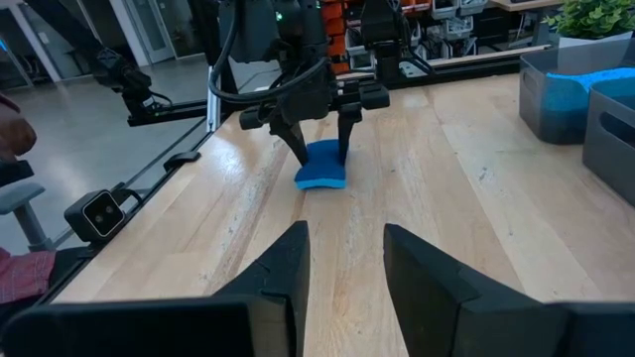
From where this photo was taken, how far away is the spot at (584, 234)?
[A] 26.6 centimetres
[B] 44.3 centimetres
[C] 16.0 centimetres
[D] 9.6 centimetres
[A]

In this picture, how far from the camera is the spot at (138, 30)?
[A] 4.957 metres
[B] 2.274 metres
[A]

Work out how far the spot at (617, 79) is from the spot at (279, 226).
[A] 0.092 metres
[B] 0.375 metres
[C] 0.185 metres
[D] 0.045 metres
[B]

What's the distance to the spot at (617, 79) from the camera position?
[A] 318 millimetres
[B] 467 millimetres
[A]

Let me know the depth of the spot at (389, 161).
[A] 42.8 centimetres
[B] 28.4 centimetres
[A]

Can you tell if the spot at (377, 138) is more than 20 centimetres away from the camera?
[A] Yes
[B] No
[A]

